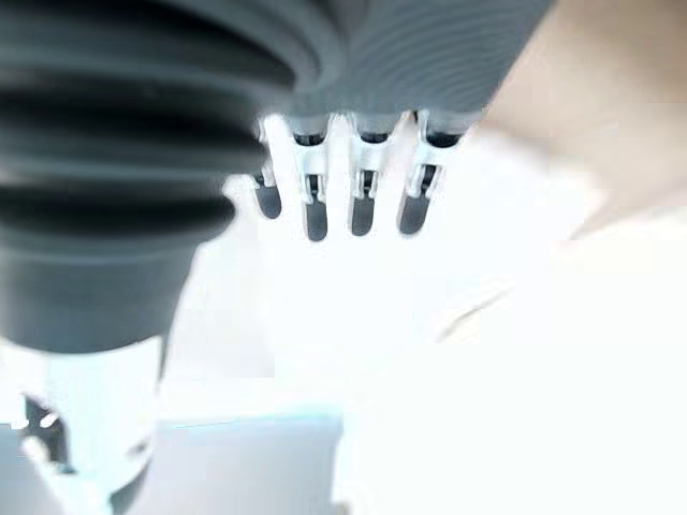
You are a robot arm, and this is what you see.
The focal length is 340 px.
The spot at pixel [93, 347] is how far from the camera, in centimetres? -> Maybe 6.3 cm.
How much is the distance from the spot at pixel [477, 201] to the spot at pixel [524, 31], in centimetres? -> About 13.8 cm.
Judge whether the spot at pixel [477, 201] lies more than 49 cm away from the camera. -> Nope
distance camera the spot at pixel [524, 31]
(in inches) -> It's 2.7 in away.
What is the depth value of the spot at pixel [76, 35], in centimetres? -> The depth is 3.7 cm.
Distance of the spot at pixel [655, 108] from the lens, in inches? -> Estimated at 6.6 in.
